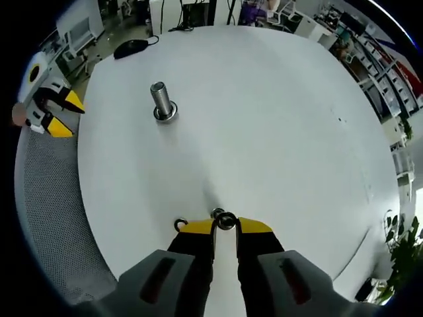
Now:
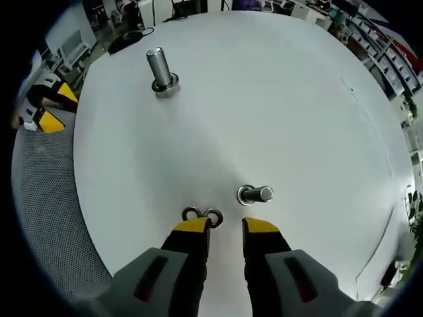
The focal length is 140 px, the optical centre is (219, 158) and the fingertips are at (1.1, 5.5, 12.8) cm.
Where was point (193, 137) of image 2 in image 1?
[187, 162]
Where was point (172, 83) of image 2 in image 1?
[171, 112]
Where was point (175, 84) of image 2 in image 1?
[174, 113]
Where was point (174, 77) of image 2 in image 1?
[174, 107]
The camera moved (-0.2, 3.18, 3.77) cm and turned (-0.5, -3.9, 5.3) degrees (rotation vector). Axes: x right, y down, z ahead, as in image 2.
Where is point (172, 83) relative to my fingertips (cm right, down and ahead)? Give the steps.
Same point in image 1: (171, 112)
Lens distortion: too large to triangulate
Depth ≈ 14.8 cm
Right of the camera ≈ -5.9 cm
Down from the camera ≈ -9.2 cm
Offset = (right, down, depth) - fingertips = (-5.9, -9.2, 14.8) - (1.1, 5.5, 12.8) = (-7.0, -14.7, 2.0) cm
Between the fingers? no
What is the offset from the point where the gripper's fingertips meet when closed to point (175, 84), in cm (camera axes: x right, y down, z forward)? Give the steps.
Same point in image 1: (174, 113)
Lens distortion: too large to triangulate
Depth ≈ 15.1 cm
Right of the camera ≈ -5.5 cm
Down from the camera ≈ -9.2 cm
Offset = (right, down, depth) - fingertips = (-5.5, -9.2, 15.1) - (1.1, 5.5, 12.8) = (-6.6, -14.7, 2.3) cm
Between the fingers? no
